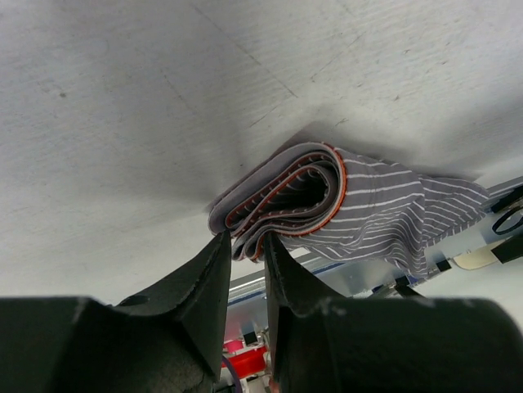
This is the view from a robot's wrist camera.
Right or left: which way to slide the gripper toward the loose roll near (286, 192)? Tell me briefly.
Right for the loose roll near (286, 192).
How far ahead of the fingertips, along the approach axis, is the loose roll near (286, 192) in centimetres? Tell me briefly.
Around 1.5 centimeters forward.
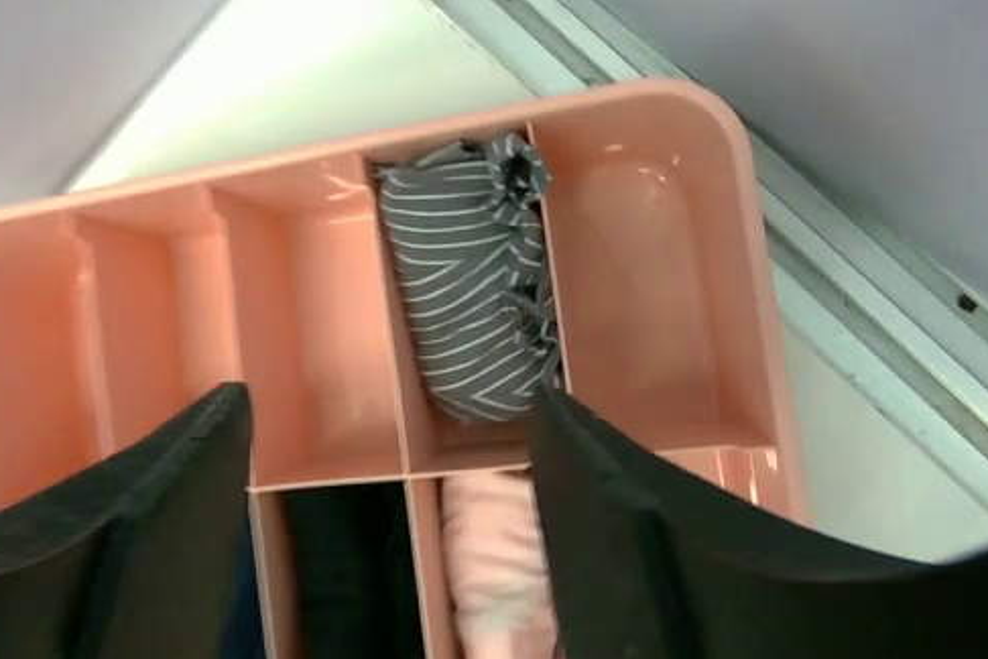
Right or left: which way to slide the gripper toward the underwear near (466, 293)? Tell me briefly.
Right for the underwear near (466, 293).
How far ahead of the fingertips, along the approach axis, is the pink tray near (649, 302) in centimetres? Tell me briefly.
Around 12.1 centimeters forward.
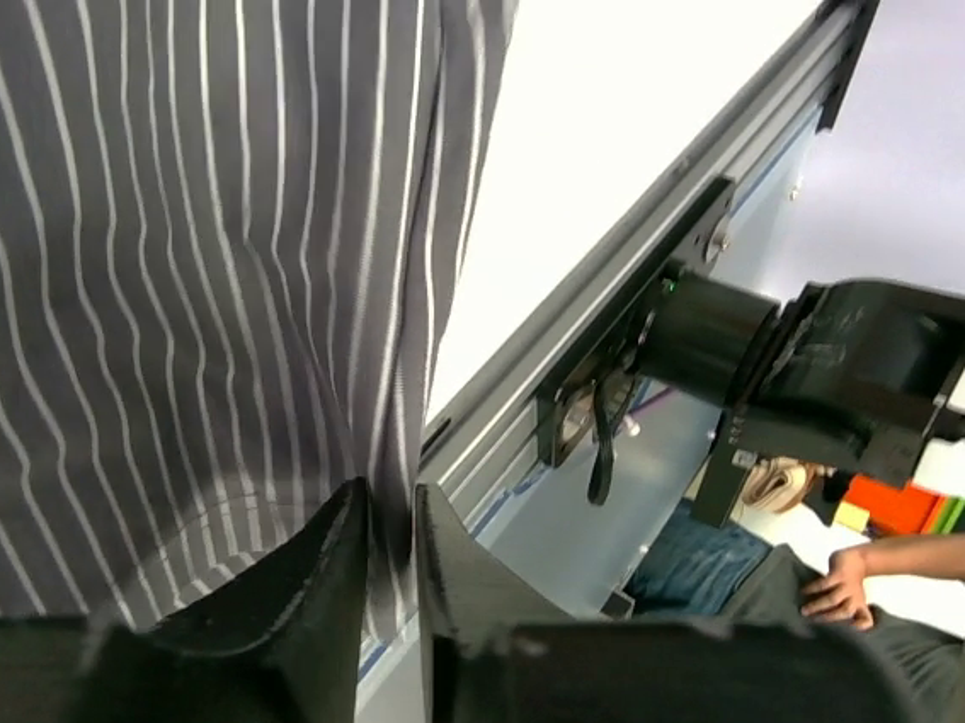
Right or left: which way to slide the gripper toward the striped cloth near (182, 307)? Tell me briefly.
Left for the striped cloth near (182, 307).
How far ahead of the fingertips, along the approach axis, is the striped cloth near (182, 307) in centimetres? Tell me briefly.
Around 2.3 centimeters forward.
